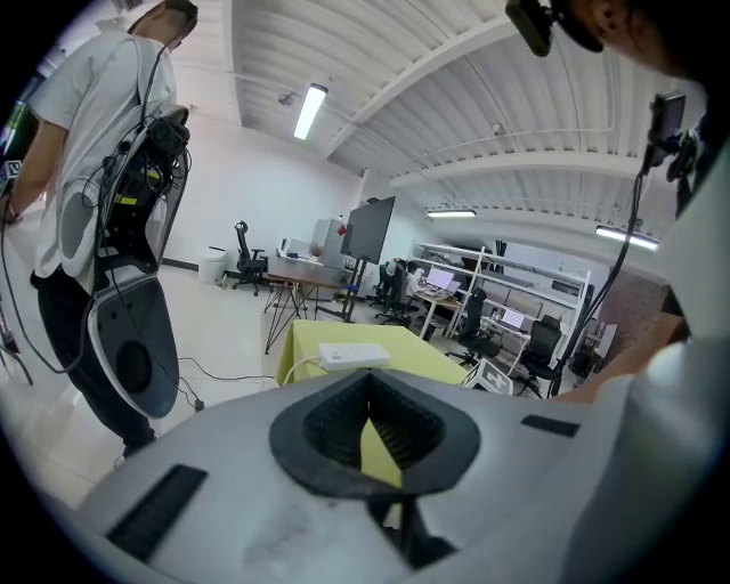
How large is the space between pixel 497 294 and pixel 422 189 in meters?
3.29

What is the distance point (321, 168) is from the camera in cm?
287.1

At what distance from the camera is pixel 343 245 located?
8.442 ft

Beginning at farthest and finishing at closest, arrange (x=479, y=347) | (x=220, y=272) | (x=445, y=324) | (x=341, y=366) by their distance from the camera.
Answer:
(x=445, y=324)
(x=220, y=272)
(x=479, y=347)
(x=341, y=366)

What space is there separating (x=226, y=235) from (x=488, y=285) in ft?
19.81

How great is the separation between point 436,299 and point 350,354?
8.621 ft

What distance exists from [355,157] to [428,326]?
3541mm

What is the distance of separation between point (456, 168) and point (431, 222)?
2.55 m

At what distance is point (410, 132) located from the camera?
1.85m

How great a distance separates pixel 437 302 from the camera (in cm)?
267.5

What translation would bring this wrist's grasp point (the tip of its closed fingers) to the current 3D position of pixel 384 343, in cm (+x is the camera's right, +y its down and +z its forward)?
(6.9, 16.5, 55.7)

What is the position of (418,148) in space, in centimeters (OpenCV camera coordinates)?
(80.6, -216.4, 215.6)

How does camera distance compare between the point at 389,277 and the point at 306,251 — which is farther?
the point at 389,277

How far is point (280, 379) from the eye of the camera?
0.61 meters

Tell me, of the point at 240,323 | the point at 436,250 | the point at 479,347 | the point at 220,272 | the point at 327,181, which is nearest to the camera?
the point at 240,323

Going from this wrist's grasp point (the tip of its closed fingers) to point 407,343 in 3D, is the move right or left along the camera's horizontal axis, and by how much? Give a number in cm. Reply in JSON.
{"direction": "right", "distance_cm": 18.1}

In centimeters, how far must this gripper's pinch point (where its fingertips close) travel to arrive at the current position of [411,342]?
71.0

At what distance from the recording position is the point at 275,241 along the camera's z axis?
286.6 centimetres

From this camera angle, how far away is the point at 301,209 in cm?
293.4

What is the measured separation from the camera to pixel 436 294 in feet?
9.93

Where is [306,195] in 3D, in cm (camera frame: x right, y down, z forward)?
(-111.0, -175.8, 290.2)

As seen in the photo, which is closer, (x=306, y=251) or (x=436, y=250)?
(x=306, y=251)

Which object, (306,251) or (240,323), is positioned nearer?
(240,323)

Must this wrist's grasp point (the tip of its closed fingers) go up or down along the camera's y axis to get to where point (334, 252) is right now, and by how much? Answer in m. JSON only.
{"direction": "up", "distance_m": 0.702}

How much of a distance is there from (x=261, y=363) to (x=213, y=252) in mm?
2195

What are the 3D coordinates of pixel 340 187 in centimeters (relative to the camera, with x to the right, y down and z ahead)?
(-50.9, -206.6, 317.9)

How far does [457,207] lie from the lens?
366.0 cm
